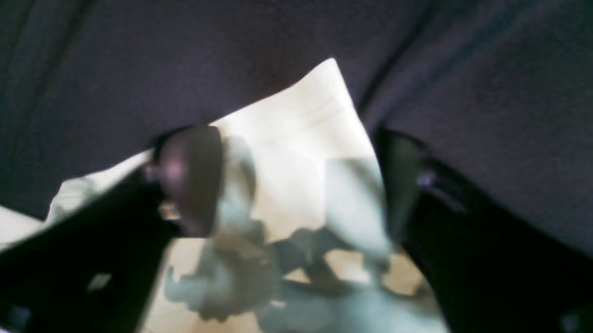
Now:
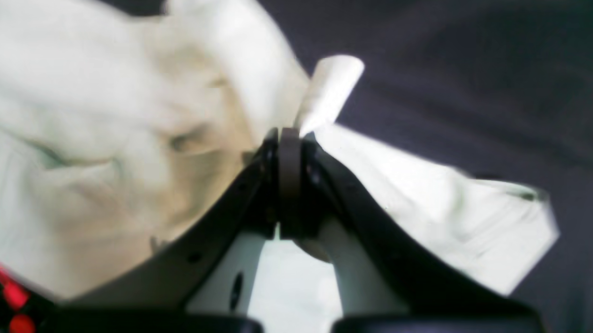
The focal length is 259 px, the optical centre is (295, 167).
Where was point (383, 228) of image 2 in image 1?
on the gripper
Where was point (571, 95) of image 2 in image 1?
out of view
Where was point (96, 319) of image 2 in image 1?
on the gripper
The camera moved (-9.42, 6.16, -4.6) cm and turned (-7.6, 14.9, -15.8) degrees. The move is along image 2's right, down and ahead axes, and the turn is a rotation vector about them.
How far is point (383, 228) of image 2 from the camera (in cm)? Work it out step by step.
Same point in image 1: it moves with the camera, so can't triangulate
Depth ≈ 6.7 cm
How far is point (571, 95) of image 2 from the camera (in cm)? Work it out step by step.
Same point in image 1: out of view, so can't triangulate
Depth ≈ 16.8 cm
